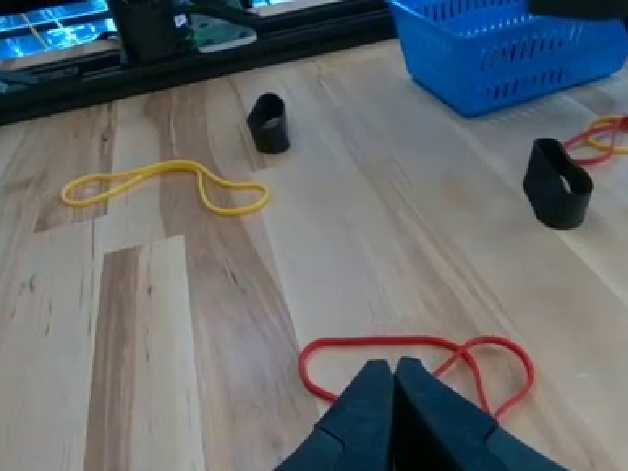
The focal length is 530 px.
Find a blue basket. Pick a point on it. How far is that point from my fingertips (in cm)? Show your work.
Where the fingertips would meet: pixel (397, 379), depth ≈ 10.9 cm
Blue basket: pixel (492, 55), depth ≈ 31.7 cm
Ahead = object depth - fingertip depth = 31.7 - 10.9 = 20.8 cm
Right of the fingertips ≈ 7.8 cm
Down from the fingertips ≈ -16.1 cm
Distance = √(ahead² + right² + down²) = √(20.8² + 7.8² + (-16.1)²) = 27.4 cm
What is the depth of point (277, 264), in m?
0.261
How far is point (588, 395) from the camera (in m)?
0.189
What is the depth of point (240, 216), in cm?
29.6
